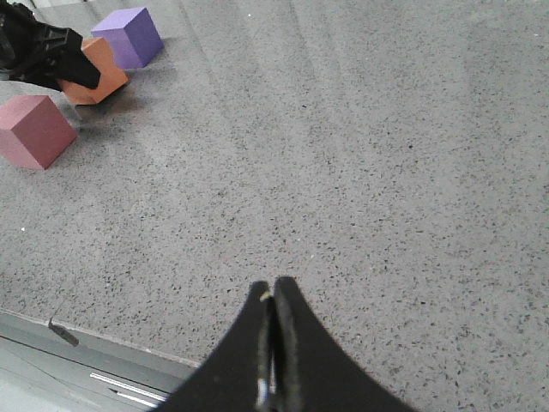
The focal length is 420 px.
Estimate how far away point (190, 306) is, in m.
0.30
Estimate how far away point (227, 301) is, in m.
0.30
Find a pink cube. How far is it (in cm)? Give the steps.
Pixel: (35, 130)
Edge pixels: (38, 95), (38, 168)
Apparent size = 168 − 95 = 73 px
Physical size ≈ 8.0 cm
Distance from the camera = focal length × physical size / apparent size = 420 × 8.0 / 73 = 46.0 cm
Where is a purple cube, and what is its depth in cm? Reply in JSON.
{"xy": [129, 29], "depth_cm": 56.7}
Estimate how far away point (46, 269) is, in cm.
36.9
